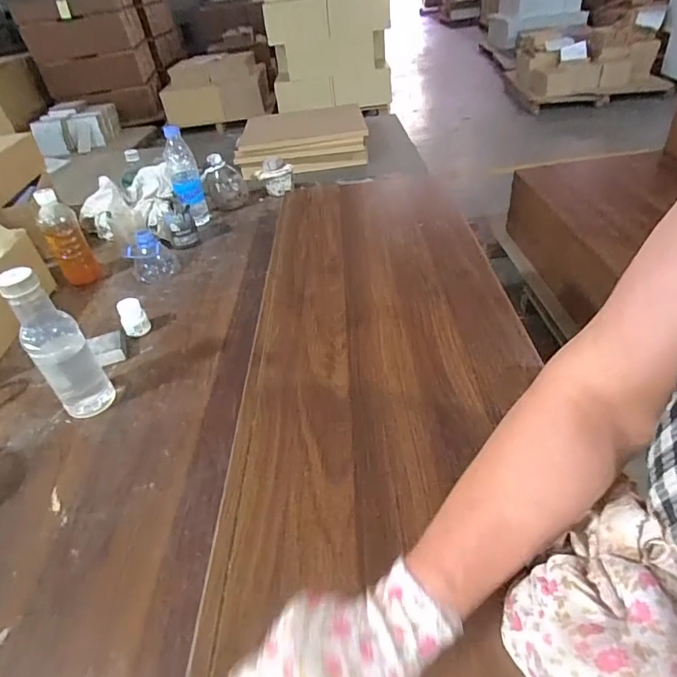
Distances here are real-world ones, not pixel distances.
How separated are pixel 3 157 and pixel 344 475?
1.137 metres

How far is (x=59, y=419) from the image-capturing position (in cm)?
62.6

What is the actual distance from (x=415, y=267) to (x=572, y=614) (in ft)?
1.734

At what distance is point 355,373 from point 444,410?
115mm

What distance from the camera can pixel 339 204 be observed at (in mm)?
919

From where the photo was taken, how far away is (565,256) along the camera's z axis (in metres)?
1.911

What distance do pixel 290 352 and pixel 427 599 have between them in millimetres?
349

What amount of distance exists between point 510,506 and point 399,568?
0.088m

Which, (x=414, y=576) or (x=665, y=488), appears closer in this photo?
(x=665, y=488)

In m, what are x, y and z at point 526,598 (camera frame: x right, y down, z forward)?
(0.128, 0.177, 0.317)

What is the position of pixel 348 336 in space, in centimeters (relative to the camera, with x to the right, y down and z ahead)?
(1.3, -0.2, 61.1)

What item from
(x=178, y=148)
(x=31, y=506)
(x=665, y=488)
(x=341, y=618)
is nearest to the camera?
(x=665, y=488)

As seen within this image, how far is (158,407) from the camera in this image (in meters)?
0.638

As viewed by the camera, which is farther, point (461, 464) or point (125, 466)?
point (125, 466)

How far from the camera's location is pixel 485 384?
0.514 metres

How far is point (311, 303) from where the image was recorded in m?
0.676

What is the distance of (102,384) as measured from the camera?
0.646 m

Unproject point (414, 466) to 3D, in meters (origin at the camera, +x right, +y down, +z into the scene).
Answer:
(0.073, 0.123, 0.447)

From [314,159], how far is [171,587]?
1795 mm

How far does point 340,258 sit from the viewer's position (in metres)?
0.774

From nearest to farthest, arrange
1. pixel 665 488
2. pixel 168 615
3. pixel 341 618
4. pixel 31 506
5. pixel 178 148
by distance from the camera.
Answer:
pixel 665 488
pixel 341 618
pixel 168 615
pixel 31 506
pixel 178 148

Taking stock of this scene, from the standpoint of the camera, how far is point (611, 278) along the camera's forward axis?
187.0 cm

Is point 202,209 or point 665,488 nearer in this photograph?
point 665,488
